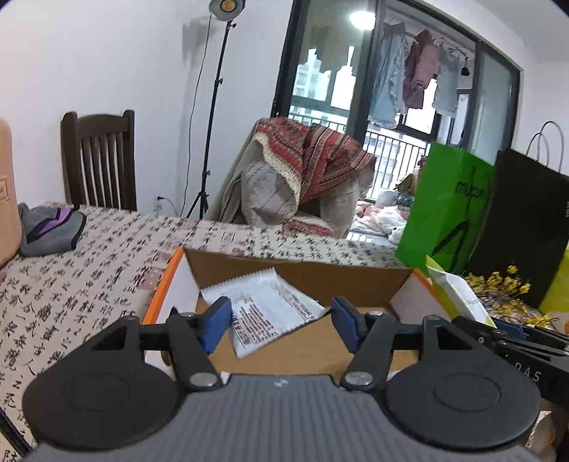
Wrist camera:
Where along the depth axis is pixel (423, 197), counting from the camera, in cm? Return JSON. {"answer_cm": 48.9}
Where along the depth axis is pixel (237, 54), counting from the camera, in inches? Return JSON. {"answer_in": 52.8}
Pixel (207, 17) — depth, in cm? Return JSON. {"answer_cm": 117.7}
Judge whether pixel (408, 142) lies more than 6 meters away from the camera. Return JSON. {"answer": false}
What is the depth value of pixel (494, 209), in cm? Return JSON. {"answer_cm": 45.4}
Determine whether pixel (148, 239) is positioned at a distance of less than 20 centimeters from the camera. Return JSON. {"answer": false}
